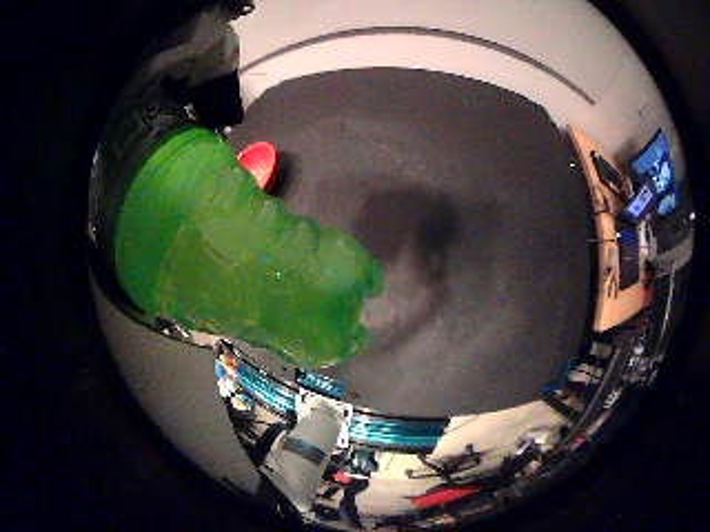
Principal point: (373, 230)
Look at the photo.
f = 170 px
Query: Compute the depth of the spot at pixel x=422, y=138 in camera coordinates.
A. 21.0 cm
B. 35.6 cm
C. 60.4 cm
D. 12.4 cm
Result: B. 35.6 cm
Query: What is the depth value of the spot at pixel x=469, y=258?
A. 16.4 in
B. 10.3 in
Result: B. 10.3 in
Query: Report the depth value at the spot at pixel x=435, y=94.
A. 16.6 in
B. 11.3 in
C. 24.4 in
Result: A. 16.6 in
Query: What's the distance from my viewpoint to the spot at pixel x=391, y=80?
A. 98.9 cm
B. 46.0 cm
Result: B. 46.0 cm
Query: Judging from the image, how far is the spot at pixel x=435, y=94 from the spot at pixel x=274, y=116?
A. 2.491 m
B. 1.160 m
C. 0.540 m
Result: C. 0.540 m
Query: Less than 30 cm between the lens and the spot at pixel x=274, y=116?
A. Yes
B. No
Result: B. No
